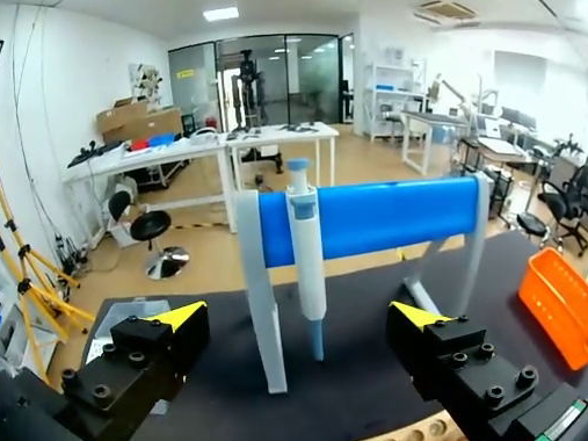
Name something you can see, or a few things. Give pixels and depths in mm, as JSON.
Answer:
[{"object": "pipette", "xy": [307, 252], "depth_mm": 199}]

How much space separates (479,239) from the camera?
0.837ft

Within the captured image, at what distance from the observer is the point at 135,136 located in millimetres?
2374

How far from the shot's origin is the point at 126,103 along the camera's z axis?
104.50 inches

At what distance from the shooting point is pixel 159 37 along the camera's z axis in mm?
3548

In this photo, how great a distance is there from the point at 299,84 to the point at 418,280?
5.634 meters

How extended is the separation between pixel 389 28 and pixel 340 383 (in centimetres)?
519.2

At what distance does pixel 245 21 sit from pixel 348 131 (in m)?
3.312

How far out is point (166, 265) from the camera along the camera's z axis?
1.625 m

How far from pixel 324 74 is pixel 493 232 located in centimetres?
491.1

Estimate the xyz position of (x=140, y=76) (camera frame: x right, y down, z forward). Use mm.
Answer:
(-2611, -2435, 3049)

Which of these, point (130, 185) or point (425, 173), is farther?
point (425, 173)

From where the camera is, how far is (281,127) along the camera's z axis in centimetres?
189.4

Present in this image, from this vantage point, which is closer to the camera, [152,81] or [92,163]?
[92,163]

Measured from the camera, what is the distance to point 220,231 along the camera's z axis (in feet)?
6.650

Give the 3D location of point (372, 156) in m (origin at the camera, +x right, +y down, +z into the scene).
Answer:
(1.172, -0.955, 3.454)

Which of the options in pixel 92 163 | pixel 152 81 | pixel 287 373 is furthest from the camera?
pixel 152 81

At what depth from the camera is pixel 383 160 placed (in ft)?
10.791
